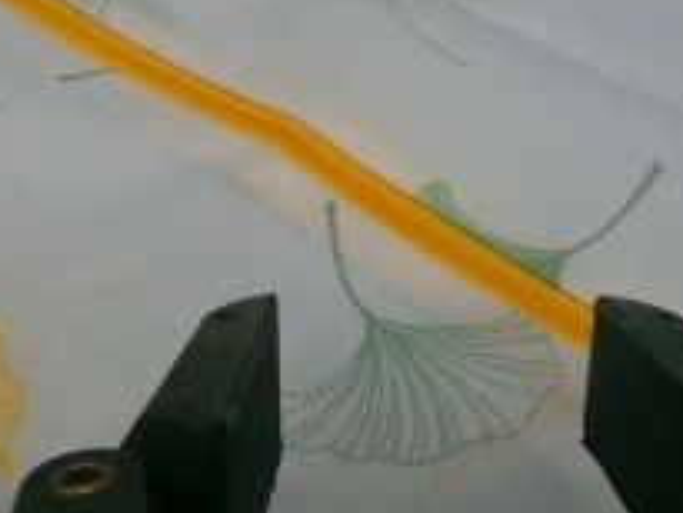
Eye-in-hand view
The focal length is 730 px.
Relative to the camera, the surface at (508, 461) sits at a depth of 5 inches.
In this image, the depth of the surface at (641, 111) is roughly 7 inches.
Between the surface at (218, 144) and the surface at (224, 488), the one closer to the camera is the surface at (224, 488).
